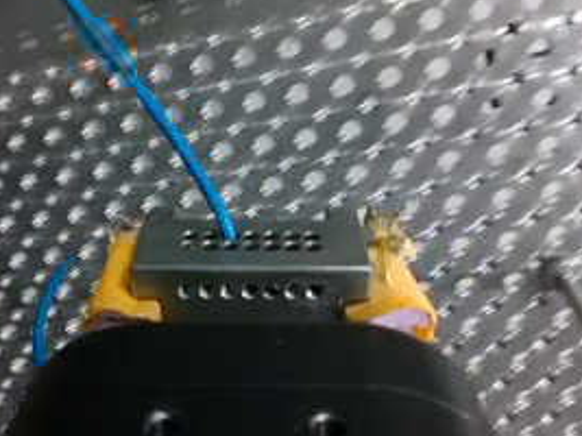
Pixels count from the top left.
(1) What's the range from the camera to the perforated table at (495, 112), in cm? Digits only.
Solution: 28.2
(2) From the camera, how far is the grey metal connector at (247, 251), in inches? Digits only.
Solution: 4.7
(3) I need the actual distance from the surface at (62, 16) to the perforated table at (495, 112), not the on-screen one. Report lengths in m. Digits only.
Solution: 0.196
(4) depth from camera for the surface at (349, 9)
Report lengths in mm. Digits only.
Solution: 277
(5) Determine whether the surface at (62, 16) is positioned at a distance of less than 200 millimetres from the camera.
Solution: no
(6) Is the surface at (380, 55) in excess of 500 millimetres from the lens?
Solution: no
